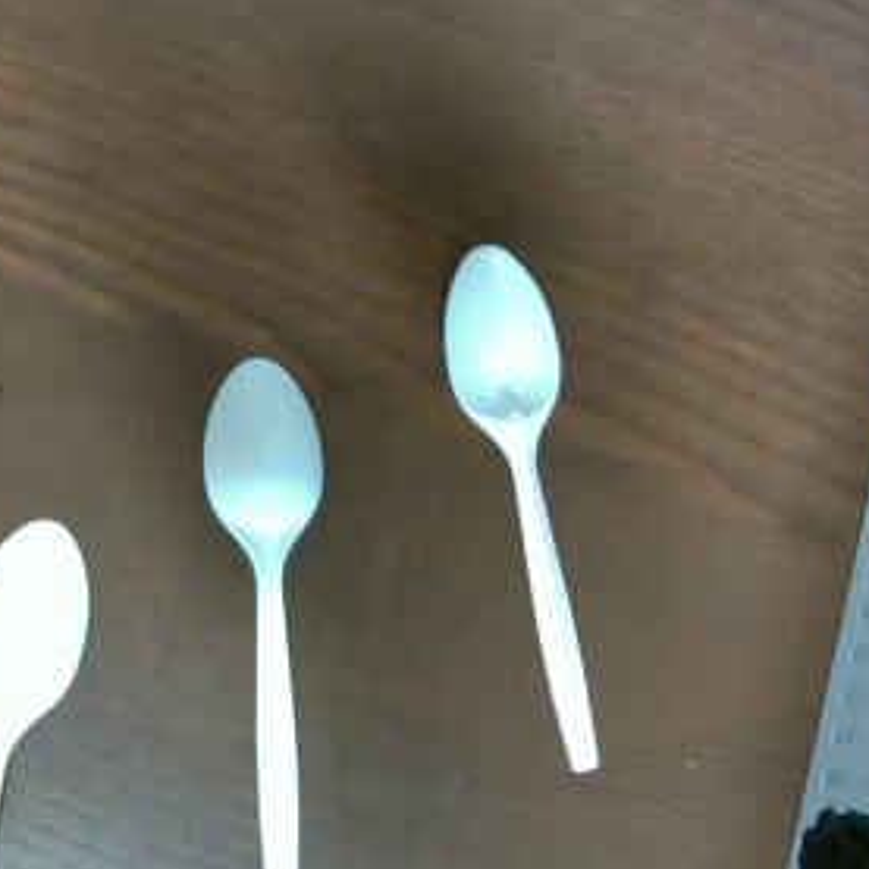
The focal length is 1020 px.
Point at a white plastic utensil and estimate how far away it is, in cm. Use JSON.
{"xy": [503, 352], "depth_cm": 32.9}
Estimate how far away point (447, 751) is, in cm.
31.5
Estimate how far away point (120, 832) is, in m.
0.302
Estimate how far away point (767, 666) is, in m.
0.331
